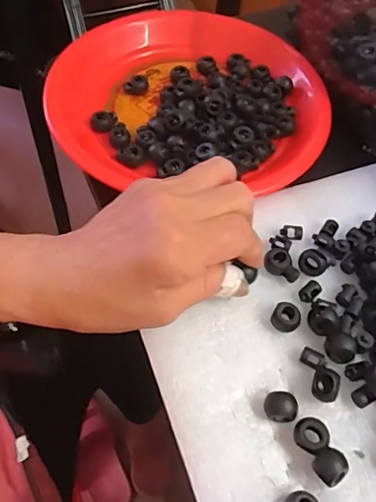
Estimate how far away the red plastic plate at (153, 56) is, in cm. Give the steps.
Opposite edges: (42, 97), (331, 107)
Actual span ~ 25.2 cm
Span in pixels = sqrt((331 - 42)**2 + (107 - 97)**2) = 289 px
Focal length ~ 480 px
Distance from the camera = focal length * actual span / span in pixels = 480 * 25.2 / 289 = 41.9 cm
